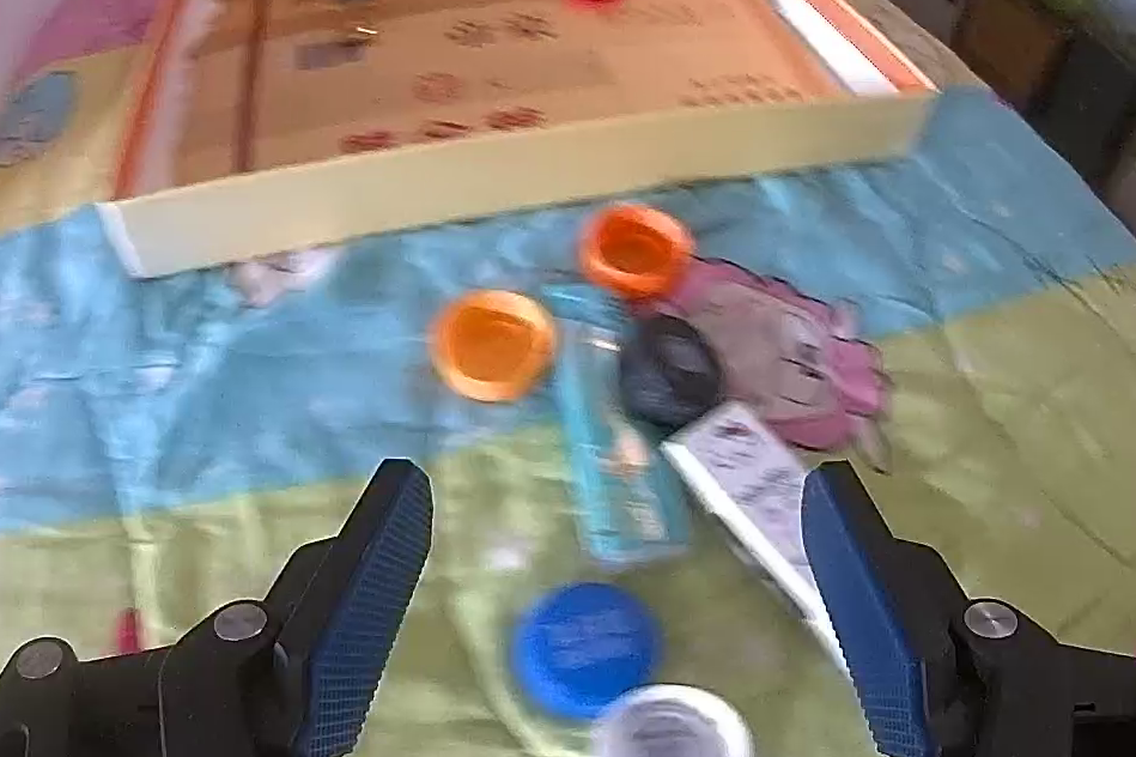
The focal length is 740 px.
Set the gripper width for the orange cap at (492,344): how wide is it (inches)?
Approximately 1.3 in.
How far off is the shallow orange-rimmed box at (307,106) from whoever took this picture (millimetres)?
Approximately 266 mm.
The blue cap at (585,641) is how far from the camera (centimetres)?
Approximately 14.1 cm.
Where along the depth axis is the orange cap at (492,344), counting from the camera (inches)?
Approximately 7.7 in.
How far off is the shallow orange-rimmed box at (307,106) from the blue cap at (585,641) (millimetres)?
Approximately 223 mm.
